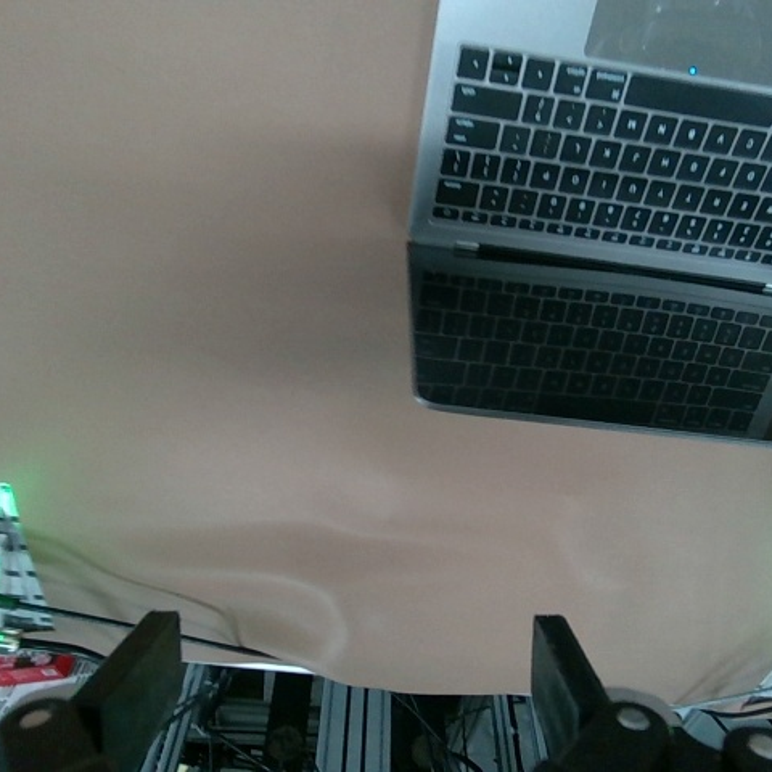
Is rightward gripper motion going to take it away from the keyboard at x=558, y=148?
=> no
With the gripper camera fixed, should the laptop be shifted right or left to centre it horizontally?
=> left
In the image, which vertical direction moves the gripper away from the laptop?
=> down
